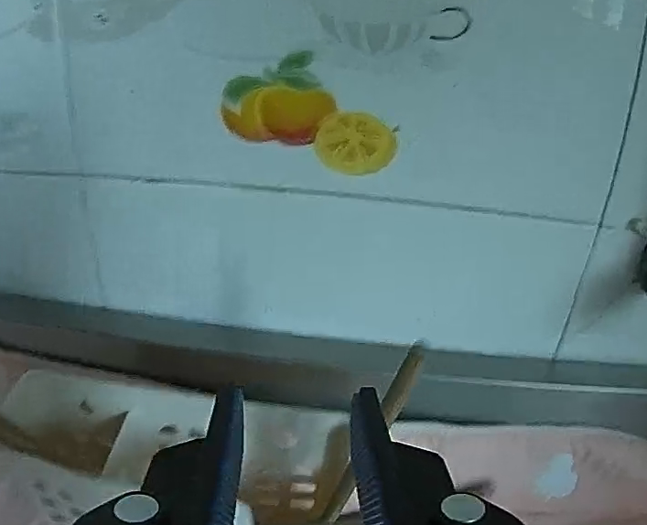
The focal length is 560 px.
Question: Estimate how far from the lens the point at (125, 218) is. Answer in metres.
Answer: 0.354m.

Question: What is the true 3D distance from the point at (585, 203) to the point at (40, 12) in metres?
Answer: 0.345m.

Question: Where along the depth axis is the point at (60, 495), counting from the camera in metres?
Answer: 0.267m.

